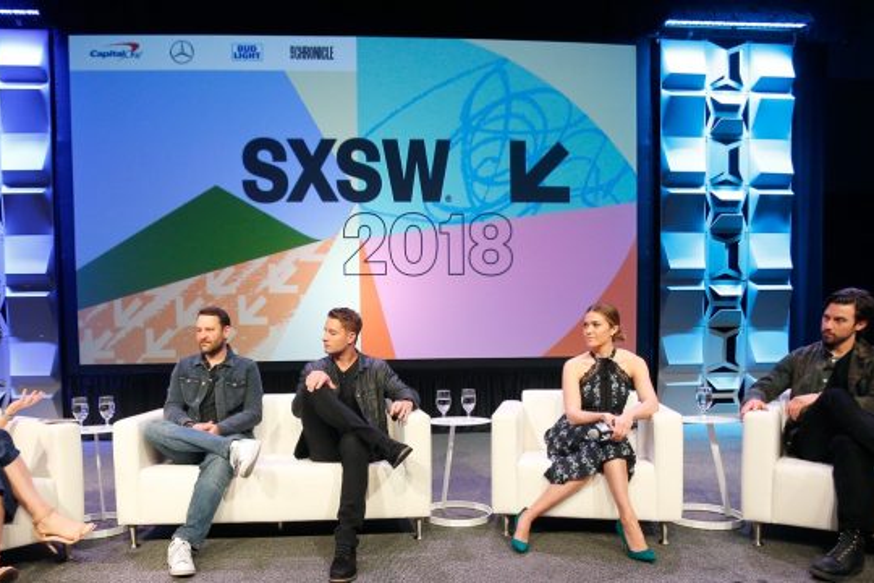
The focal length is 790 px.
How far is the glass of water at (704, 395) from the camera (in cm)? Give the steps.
Edge pixels: (704, 381), (705, 414)
Actual size: about 16.2 cm
Size in pixels = sqrt((705 - 704)^2 + (414 - 381)^2) = 33 px
Depth = focal length * actual size / size in pixels = 790 * 16.2 / 33 = 387.8 cm
